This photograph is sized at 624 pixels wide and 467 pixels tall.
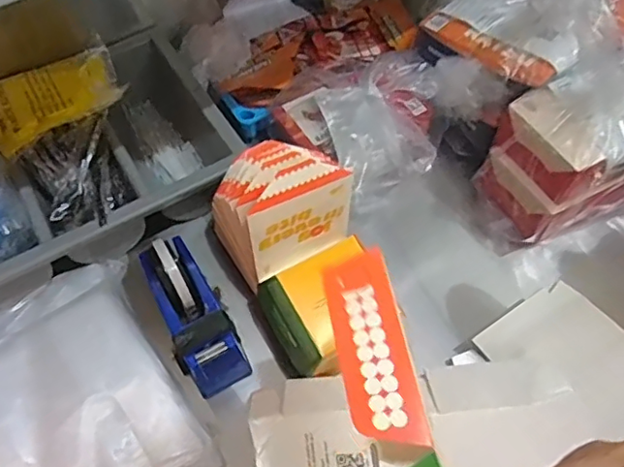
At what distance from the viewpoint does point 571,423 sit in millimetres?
565

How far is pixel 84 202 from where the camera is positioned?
2.070 feet

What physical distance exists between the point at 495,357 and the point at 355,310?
0.35 m

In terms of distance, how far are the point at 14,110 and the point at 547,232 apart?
2.126ft

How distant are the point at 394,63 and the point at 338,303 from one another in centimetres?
47.8

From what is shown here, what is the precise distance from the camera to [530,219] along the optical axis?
2.247 feet

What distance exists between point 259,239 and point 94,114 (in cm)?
29.3

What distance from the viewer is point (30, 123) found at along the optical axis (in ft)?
2.11

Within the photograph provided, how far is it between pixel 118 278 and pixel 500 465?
0.46 meters

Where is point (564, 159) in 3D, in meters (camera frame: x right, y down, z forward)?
(0.258, -0.076, 0.614)

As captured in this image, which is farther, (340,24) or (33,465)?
(340,24)

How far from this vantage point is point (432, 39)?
71.8 cm

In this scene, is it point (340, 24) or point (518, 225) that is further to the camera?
point (340, 24)

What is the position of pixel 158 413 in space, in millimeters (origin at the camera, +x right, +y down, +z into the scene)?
(-152, 177, 544)

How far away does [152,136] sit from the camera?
2.547 feet

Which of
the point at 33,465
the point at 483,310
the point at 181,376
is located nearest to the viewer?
the point at 33,465

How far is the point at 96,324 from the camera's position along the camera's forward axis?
1.933 feet

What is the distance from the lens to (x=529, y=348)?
1.992 ft

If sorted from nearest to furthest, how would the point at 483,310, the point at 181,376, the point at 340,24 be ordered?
the point at 181,376 → the point at 340,24 → the point at 483,310

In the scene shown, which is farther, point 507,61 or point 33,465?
point 507,61

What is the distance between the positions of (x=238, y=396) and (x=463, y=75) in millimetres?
470

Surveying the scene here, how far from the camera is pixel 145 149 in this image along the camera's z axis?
2.513 ft

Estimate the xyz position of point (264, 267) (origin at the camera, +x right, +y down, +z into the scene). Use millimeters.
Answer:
(-50, 35, 573)
